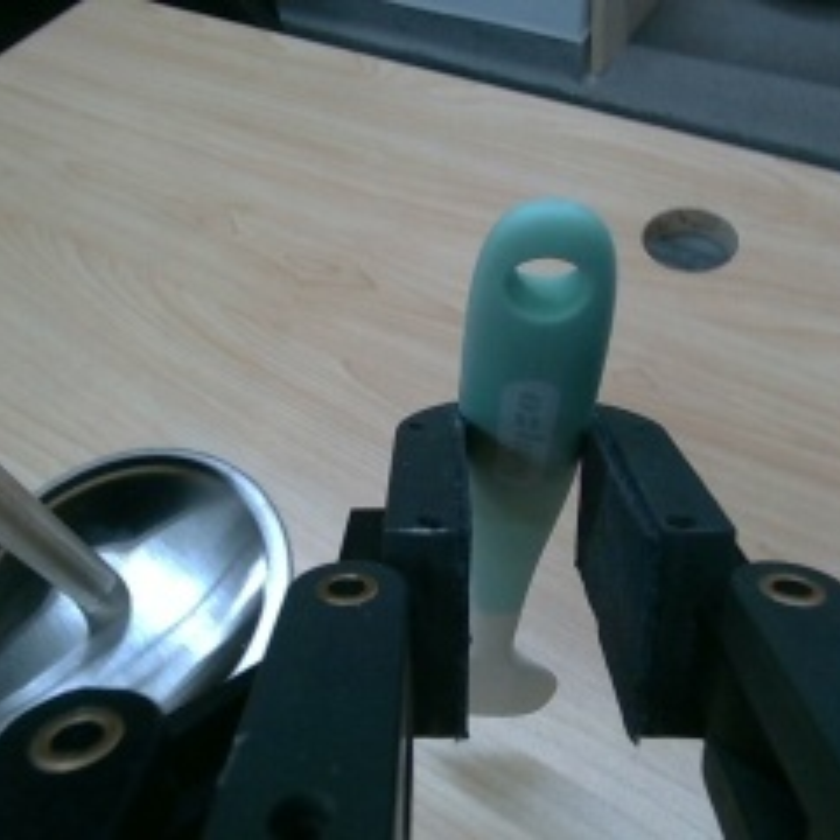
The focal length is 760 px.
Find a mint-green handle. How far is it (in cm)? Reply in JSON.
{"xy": [537, 323], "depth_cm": 9.0}
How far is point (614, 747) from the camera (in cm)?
26.9
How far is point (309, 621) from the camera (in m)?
0.066
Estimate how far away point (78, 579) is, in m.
0.284
